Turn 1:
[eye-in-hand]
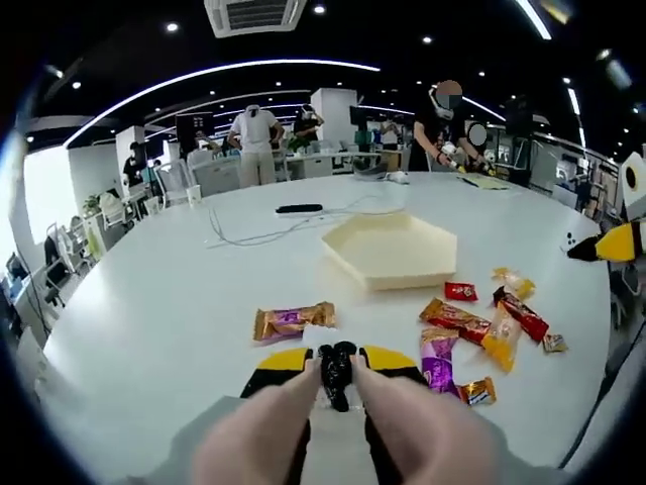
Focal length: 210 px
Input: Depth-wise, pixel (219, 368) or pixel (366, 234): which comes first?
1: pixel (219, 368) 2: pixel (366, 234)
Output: 1
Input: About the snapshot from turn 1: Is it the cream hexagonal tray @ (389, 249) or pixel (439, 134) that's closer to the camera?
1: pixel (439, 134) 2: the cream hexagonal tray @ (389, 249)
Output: 2
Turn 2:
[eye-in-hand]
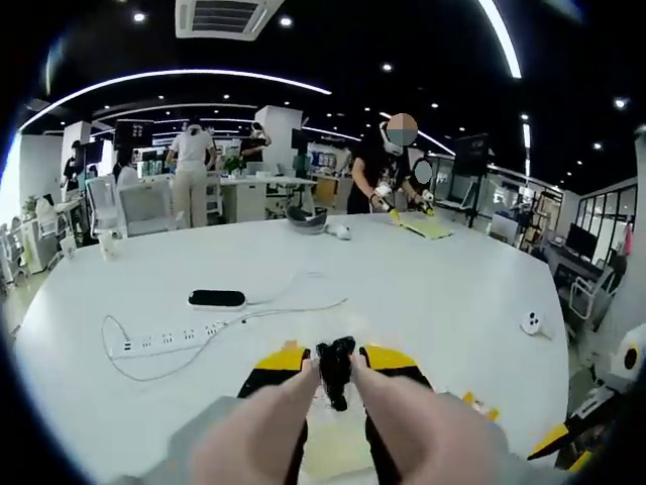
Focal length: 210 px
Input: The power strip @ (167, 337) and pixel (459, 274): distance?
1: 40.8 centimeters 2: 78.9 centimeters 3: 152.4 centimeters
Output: 2
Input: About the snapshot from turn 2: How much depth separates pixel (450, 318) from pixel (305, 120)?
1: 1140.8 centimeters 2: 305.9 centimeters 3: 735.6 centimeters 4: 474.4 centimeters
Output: 4
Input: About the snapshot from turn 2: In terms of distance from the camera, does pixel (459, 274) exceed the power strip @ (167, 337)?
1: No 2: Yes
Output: 2
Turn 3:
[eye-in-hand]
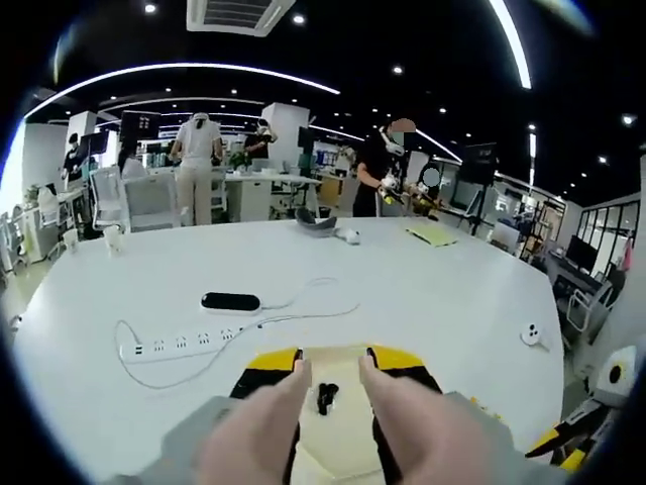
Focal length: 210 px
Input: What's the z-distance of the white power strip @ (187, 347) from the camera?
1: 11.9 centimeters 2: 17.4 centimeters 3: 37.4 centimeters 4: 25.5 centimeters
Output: 4
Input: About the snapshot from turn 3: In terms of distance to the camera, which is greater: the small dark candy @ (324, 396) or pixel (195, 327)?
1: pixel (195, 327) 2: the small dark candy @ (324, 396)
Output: 1
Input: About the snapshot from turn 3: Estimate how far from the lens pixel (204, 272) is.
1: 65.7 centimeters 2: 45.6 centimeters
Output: 2
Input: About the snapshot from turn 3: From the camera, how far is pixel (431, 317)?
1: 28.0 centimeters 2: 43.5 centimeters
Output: 2
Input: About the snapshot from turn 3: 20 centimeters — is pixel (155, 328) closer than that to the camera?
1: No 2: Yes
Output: 1
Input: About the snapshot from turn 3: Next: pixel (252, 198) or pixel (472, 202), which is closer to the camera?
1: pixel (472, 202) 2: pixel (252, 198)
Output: 1
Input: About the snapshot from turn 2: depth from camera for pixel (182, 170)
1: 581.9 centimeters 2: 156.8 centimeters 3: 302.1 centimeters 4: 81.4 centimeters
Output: 2
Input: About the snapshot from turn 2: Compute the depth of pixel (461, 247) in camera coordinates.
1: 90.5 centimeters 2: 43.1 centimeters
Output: 1
